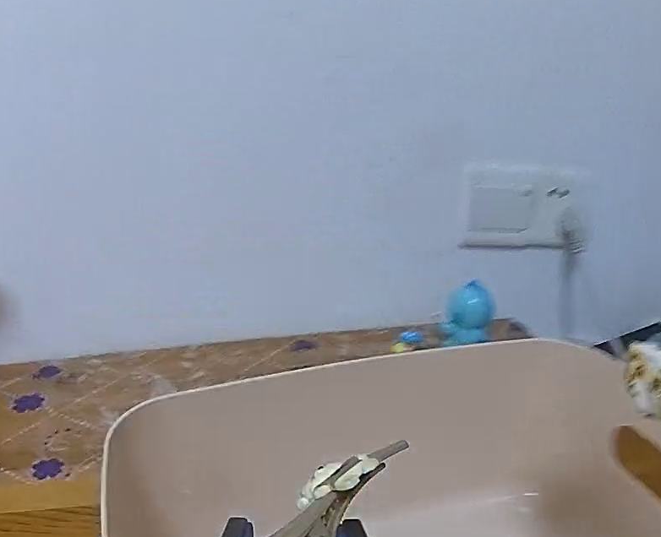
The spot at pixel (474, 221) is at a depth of 66.9 cm.
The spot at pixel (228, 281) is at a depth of 61.0 cm.
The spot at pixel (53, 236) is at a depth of 54.0 cm.
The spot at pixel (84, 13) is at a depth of 48.4 cm.
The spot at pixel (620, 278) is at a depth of 77.1 cm.
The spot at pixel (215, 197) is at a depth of 57.9 cm.
